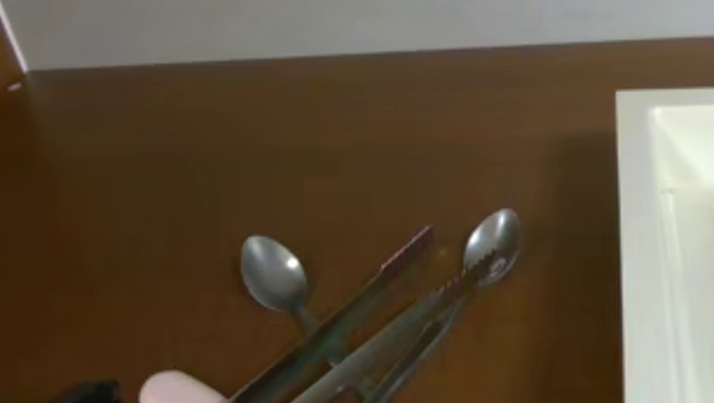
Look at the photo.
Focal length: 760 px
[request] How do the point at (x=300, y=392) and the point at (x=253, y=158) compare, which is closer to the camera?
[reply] The point at (x=300, y=392)
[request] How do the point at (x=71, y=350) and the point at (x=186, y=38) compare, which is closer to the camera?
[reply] The point at (x=71, y=350)
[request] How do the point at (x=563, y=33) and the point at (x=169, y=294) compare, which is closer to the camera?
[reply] The point at (x=169, y=294)
